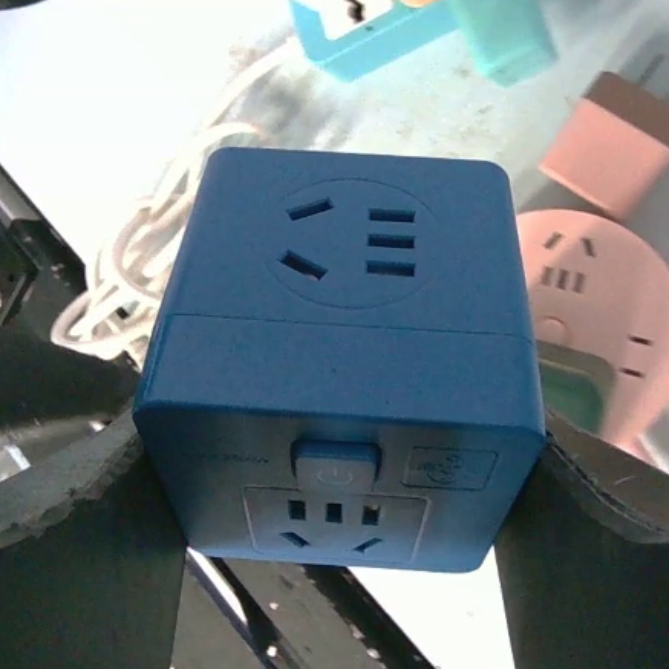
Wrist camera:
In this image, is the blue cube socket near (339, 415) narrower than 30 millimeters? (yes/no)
no
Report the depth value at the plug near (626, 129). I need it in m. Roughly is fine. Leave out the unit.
0.25
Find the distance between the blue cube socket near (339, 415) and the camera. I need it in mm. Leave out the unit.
90
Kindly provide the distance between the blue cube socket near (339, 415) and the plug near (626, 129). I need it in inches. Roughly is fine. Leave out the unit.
8
